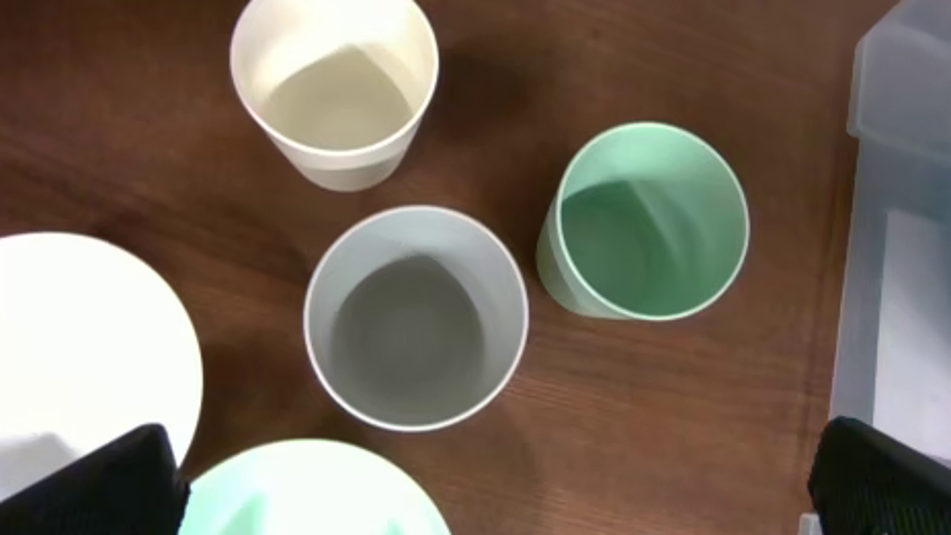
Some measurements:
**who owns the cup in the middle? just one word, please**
unknown

**Is the gripper currently to the right of the white bowl at (11, 394), so that it must move left? Write 1 for yes and 0 for no.**
1

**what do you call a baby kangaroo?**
a joey

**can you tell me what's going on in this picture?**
a gripper's two black fingers are over a wooden surface with some cups, two round dishes and a see-through plastic container.

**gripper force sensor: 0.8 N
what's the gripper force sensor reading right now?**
the gripper force sensor reads 0.8 N.

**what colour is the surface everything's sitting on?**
dark reddish brown

